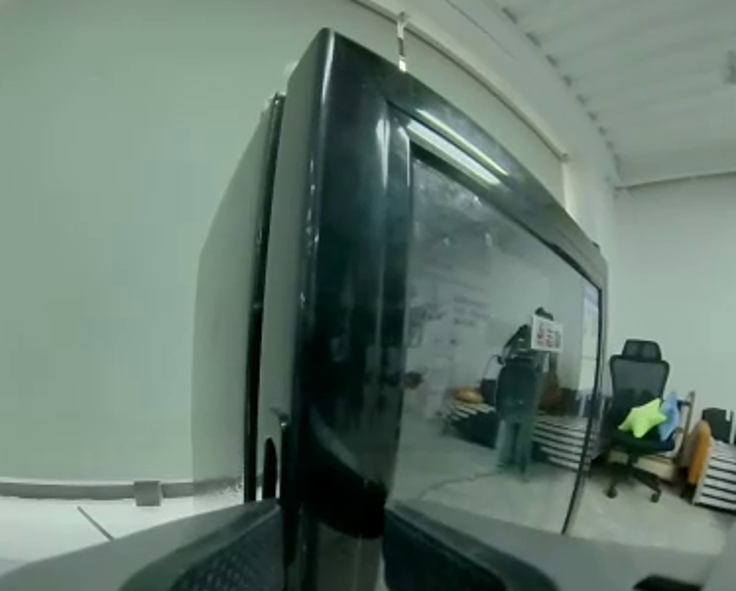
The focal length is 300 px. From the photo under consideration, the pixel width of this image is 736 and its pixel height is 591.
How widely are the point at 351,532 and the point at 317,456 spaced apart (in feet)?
0.115

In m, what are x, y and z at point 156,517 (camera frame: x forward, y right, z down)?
(0.552, -0.581, 0.599)

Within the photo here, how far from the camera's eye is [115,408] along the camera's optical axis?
590 mm

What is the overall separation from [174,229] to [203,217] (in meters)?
0.090

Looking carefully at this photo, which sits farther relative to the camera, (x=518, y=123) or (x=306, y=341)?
(x=518, y=123)

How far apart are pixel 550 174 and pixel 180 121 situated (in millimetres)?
2396

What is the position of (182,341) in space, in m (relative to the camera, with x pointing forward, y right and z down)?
(0.722, -0.513, 0.114)

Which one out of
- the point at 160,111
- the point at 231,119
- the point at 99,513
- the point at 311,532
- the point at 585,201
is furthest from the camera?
the point at 585,201

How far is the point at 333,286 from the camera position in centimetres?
10.2

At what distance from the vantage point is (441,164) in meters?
0.140

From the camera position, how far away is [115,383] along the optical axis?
23.60 inches

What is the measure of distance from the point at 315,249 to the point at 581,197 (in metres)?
2.884

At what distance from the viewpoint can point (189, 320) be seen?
2.433ft

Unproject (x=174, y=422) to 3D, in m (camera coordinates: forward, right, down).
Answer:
(0.684, -0.549, 0.347)

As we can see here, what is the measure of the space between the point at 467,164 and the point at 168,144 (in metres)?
0.932

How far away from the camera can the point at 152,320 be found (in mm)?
678

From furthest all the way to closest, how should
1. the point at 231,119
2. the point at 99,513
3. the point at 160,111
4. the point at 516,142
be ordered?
1. the point at 516,142
2. the point at 231,119
3. the point at 160,111
4. the point at 99,513

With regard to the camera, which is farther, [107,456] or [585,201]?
[585,201]

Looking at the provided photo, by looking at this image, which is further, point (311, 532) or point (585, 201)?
point (585, 201)

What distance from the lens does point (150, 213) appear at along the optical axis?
69.6cm

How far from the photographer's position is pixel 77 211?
579mm

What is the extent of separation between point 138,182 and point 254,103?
0.459 meters

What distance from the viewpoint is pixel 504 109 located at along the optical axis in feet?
6.016
